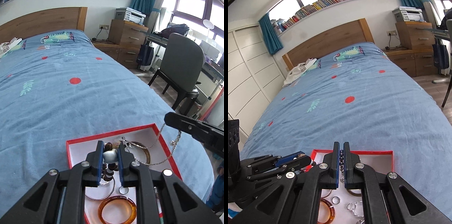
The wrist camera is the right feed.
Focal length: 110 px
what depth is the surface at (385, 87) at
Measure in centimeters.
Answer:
41.9 cm
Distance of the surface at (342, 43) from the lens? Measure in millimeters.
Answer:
1384 mm
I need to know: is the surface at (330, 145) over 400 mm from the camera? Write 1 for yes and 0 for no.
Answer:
0
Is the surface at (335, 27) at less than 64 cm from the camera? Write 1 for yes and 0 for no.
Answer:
0
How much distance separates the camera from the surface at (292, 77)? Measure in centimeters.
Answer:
137.8 cm
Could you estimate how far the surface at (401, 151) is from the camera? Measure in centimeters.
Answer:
19.8 cm
